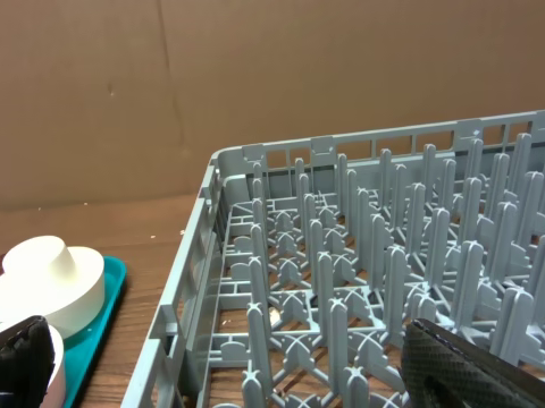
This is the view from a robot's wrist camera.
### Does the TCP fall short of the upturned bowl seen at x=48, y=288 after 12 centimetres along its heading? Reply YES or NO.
YES

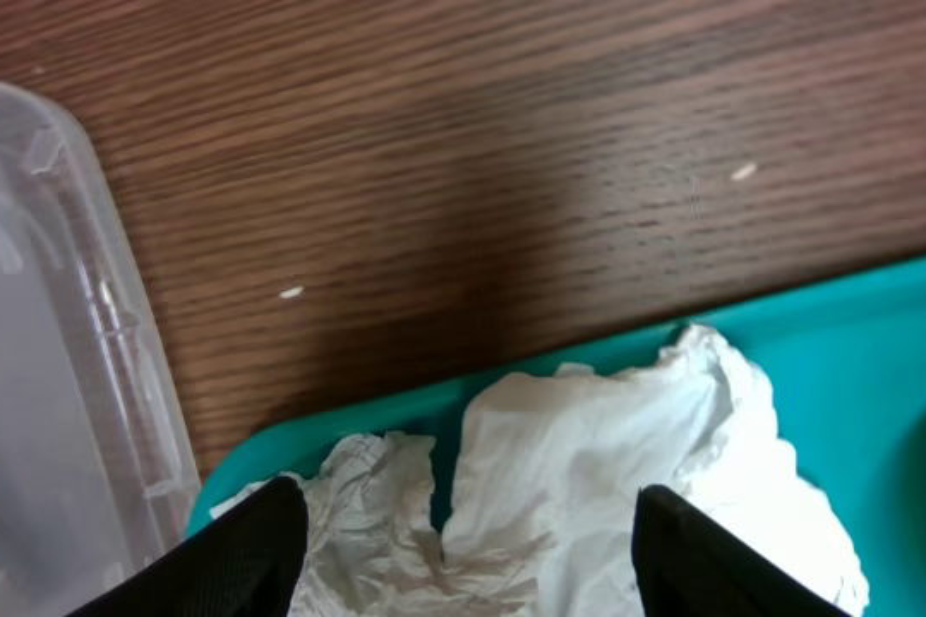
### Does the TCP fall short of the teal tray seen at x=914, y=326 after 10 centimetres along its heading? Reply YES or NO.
NO

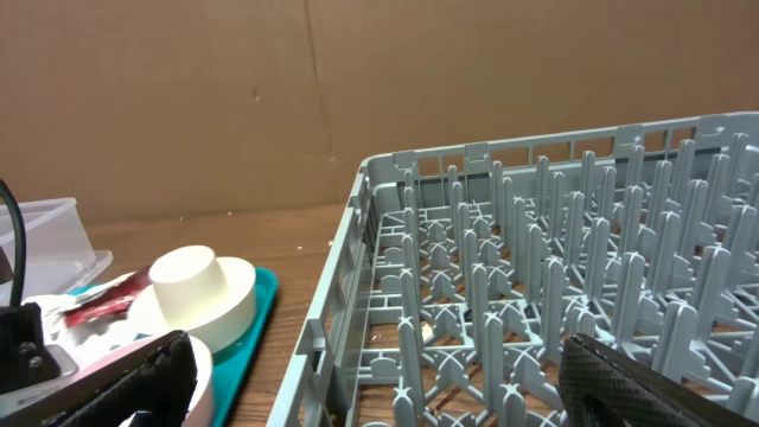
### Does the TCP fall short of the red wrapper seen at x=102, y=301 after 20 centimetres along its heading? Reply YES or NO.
YES

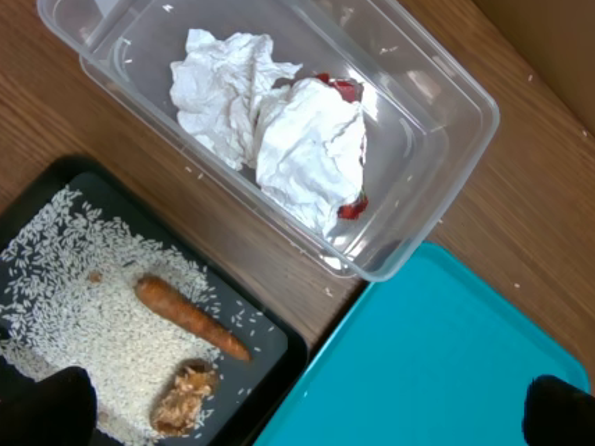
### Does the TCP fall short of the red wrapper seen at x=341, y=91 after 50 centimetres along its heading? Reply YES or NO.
NO

